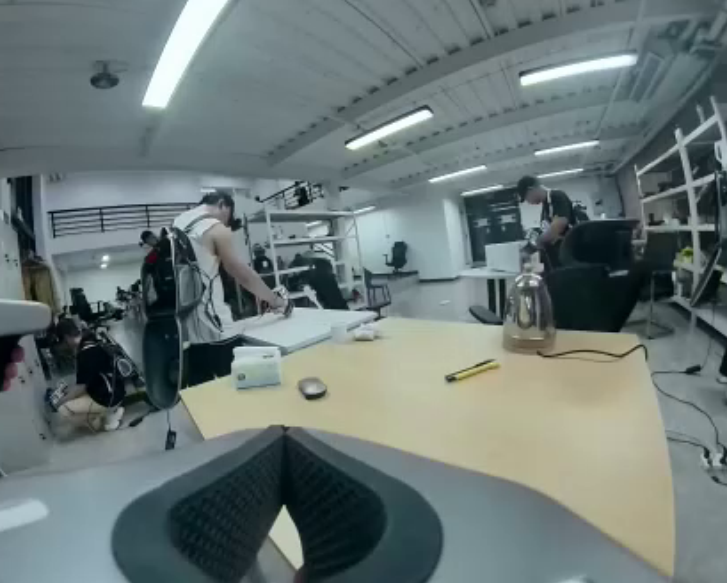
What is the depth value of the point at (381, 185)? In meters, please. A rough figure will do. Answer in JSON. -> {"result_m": 5.3}
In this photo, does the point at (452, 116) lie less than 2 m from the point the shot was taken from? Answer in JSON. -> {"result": false}
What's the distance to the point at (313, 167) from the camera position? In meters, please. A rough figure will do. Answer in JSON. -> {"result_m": 4.6}
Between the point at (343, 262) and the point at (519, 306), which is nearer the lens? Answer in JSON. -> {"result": "point at (519, 306)"}
